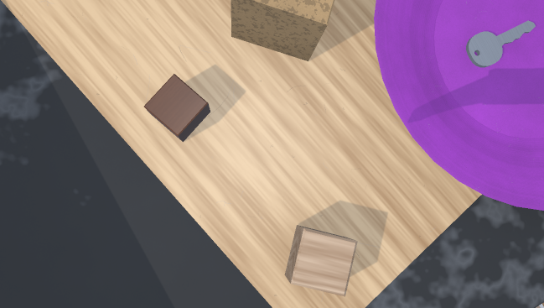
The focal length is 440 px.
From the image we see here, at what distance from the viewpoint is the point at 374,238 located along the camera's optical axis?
28.8 centimetres

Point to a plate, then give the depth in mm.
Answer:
(525, 101), 303 mm

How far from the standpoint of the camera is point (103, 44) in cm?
28.6

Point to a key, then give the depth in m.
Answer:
(493, 44), 0.301 m

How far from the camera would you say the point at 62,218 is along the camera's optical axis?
10.74 inches

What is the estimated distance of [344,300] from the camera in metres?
0.28

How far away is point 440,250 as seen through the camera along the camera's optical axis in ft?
0.95

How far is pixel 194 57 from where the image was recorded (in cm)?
29.0

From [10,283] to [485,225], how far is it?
30.9cm

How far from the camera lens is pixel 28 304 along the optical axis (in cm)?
26.6

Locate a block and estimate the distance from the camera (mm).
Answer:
[178,107], 259 mm

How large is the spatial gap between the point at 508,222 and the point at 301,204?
14.4 cm

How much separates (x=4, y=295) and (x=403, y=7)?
12.24 inches

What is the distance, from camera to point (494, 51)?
0.30m

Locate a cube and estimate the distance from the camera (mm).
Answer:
(320, 260), 250 mm

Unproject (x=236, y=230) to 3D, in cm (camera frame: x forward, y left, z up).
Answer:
(28.1, 2.3, -4.9)

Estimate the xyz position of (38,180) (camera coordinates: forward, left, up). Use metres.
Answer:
(0.274, 0.146, -0.017)
